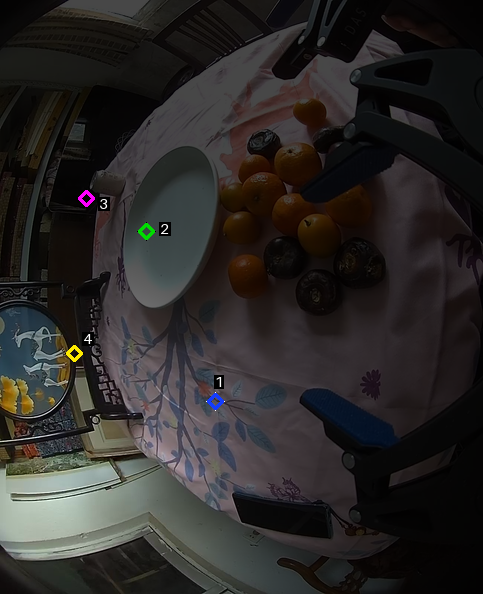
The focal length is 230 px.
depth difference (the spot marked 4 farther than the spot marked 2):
71 millimetres.
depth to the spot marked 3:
2144 millimetres.
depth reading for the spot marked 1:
286 millimetres.
